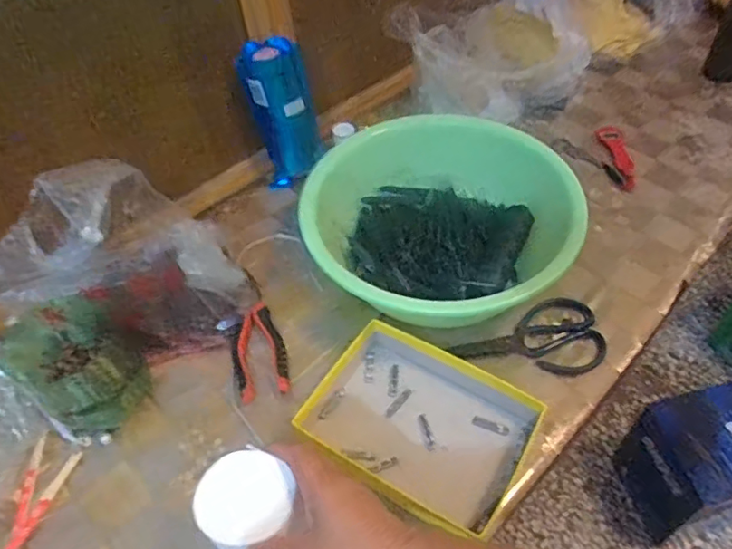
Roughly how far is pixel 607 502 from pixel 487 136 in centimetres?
91.9

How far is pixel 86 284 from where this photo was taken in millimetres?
611

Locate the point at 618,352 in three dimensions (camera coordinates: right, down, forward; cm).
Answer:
(29.8, 9.3, 63.7)

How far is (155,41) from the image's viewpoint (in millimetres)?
671

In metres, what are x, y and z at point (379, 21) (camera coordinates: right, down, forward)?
(0.022, -0.386, 0.850)

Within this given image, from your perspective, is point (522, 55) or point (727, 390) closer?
point (522, 55)

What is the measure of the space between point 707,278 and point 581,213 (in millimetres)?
1156

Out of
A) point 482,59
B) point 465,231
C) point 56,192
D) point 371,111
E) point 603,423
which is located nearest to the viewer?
point 56,192

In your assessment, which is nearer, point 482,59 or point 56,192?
point 56,192

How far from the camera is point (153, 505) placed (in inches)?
22.38

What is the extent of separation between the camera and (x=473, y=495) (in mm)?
536

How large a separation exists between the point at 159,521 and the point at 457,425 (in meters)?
0.309

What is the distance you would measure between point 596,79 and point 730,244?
2.981ft

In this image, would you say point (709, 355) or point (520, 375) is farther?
point (709, 355)

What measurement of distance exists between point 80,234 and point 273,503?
0.332m

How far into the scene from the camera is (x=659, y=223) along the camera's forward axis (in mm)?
740

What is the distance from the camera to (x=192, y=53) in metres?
0.702

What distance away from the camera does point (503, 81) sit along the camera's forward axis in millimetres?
857

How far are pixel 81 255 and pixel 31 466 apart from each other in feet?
0.729

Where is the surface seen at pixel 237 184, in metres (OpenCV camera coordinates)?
(-0.187, -0.133, 0.843)

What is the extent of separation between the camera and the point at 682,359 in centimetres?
139.6

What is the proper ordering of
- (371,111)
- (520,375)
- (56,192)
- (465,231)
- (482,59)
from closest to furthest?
(56,192) → (520,375) → (465,231) → (482,59) → (371,111)

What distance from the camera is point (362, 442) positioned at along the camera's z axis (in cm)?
59.3
